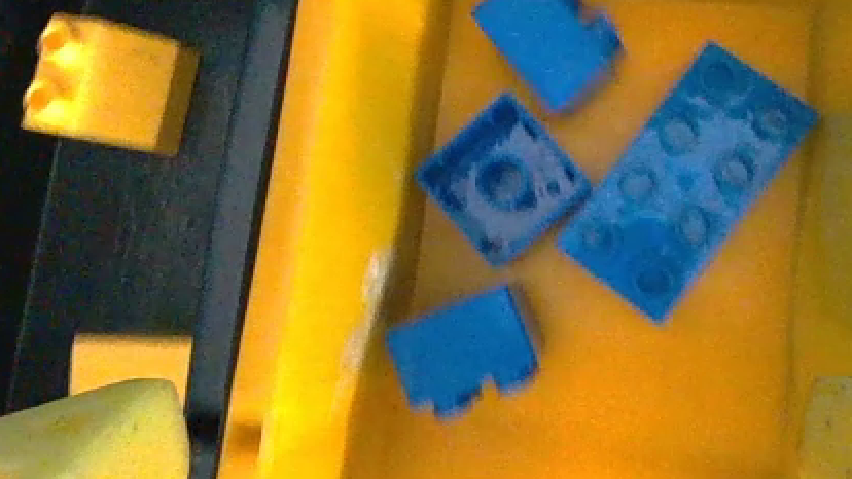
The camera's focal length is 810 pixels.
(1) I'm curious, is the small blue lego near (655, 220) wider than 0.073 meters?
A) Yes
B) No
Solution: B
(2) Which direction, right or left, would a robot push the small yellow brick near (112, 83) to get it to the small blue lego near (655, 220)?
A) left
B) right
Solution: B
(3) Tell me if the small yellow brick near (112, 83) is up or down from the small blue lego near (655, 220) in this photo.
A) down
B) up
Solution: B
